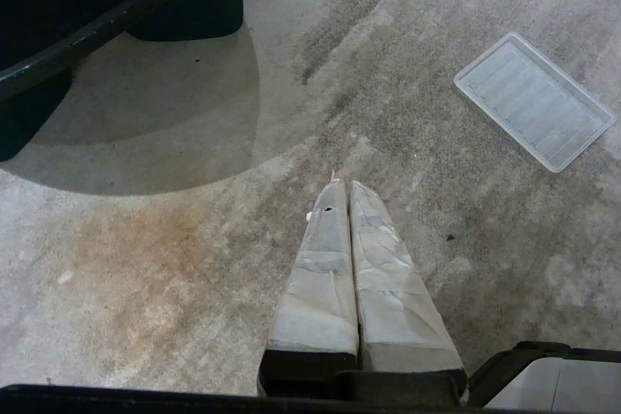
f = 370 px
Q: How far from the camera would you say the lid near <535, 100> is (millimetres)? Roughly is fine.
A: 729mm.
Q: Measure the lid near <535, 100> for me, longest side. Report lengths in millimetres. Roughly is fine.
A: 272mm.
